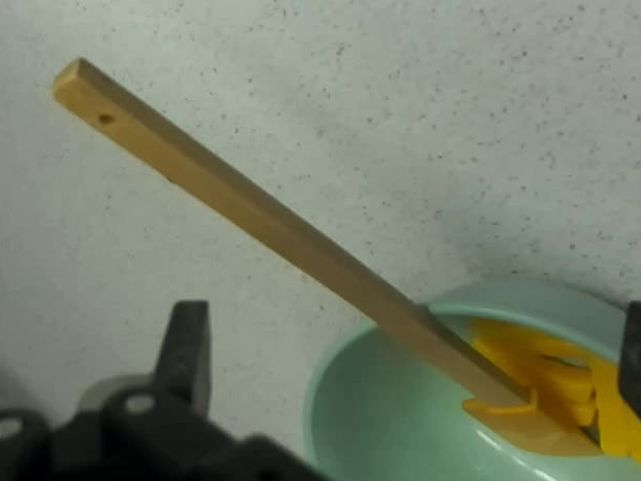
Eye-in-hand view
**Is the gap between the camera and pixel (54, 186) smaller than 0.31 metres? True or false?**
False.

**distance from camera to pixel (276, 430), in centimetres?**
About 47.2 centimetres from the camera.

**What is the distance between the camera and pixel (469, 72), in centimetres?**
About 31.4 centimetres.

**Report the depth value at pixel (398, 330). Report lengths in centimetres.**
Close to 28.3 centimetres.

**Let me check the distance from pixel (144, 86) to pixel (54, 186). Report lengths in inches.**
roughly 4.5 inches

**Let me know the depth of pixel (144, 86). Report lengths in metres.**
About 0.398 metres.

